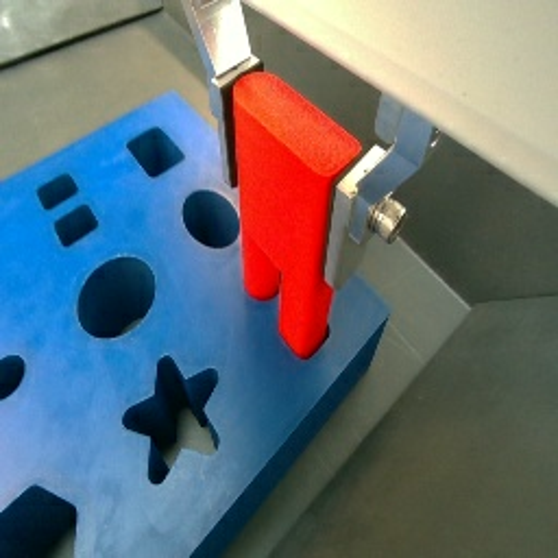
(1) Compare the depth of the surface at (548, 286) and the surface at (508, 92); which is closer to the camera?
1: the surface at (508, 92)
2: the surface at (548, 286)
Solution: 1
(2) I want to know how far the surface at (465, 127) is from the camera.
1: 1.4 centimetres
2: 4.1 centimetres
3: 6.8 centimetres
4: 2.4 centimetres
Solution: 3
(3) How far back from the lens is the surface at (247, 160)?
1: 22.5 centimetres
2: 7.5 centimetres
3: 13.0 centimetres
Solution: 3
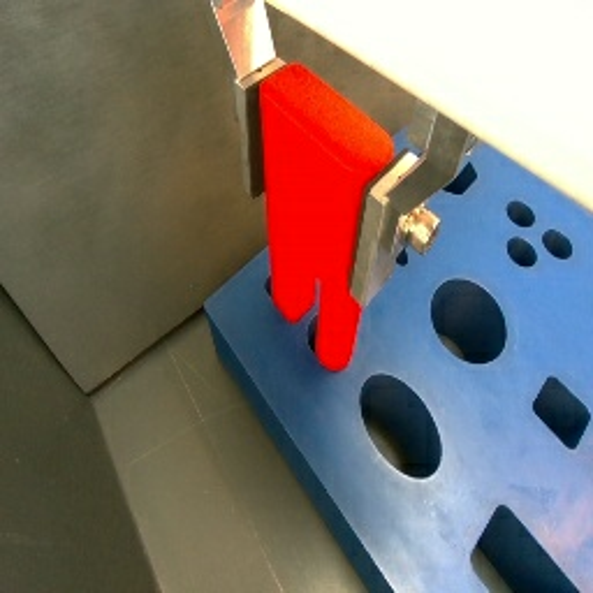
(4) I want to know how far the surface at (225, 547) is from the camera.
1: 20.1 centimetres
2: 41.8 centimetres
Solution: 1
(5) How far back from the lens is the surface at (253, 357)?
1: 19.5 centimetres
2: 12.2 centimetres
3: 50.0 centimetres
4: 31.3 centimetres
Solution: 1
